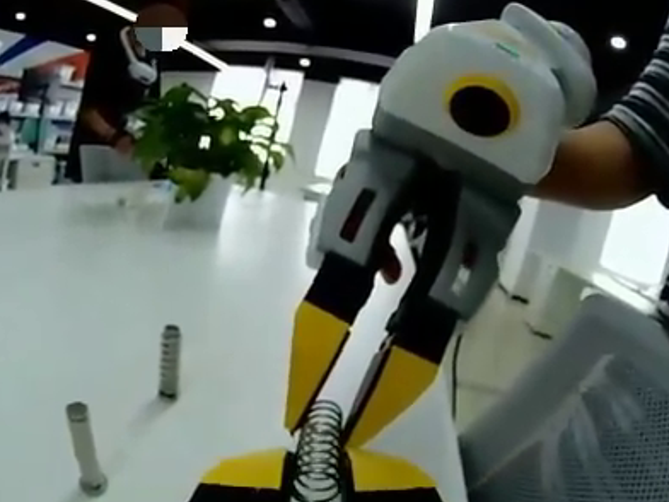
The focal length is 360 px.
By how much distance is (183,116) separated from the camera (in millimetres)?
732

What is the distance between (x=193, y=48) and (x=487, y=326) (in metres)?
5.315

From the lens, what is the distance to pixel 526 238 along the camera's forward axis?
4386mm

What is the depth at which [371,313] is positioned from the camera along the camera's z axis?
499mm

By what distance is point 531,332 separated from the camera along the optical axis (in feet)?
10.454

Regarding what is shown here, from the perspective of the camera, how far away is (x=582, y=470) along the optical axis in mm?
179

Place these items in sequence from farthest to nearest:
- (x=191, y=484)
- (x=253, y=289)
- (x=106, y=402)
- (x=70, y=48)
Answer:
1. (x=70, y=48)
2. (x=253, y=289)
3. (x=106, y=402)
4. (x=191, y=484)

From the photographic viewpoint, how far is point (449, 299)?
0.450ft

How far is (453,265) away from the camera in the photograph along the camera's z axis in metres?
0.142

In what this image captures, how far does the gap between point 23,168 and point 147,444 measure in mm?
3035

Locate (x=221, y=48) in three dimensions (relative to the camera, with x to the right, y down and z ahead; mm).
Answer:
(-1662, -3083, 4649)

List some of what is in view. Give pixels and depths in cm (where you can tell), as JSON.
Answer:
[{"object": "potted plant", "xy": [202, 140], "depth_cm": 74.4}, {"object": "sleeve", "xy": [652, 115]}, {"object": "thin silver spring", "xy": [319, 448], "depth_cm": 11.3}]

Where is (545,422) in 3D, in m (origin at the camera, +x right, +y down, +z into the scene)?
(0.165, 0.128, 0.221)

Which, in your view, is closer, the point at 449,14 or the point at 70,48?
the point at 449,14

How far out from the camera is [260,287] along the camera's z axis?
0.500 meters

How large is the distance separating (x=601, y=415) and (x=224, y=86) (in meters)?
5.820

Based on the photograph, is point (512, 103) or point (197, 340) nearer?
point (512, 103)

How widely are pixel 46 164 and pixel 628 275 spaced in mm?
5866
